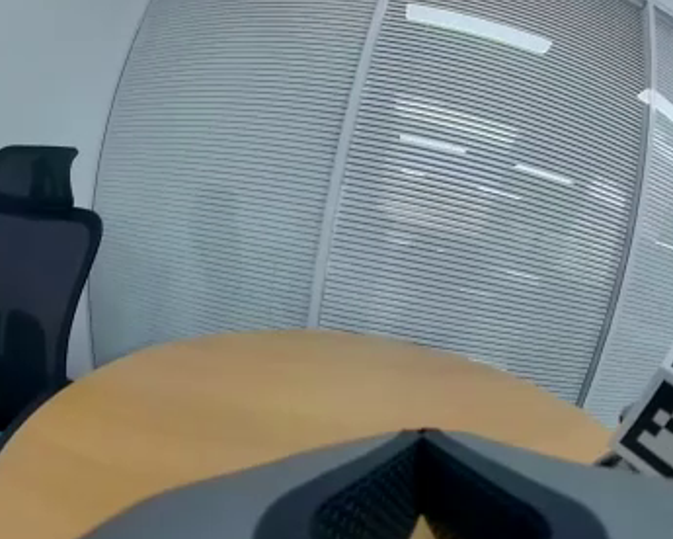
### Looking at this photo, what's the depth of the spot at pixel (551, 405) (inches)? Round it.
19 inches

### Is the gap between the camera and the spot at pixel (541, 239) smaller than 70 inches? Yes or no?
yes

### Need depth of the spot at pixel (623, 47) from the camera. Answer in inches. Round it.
23 inches

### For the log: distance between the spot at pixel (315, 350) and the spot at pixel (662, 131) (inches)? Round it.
54 inches

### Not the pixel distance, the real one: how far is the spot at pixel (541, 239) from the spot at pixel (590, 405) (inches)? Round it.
26 inches

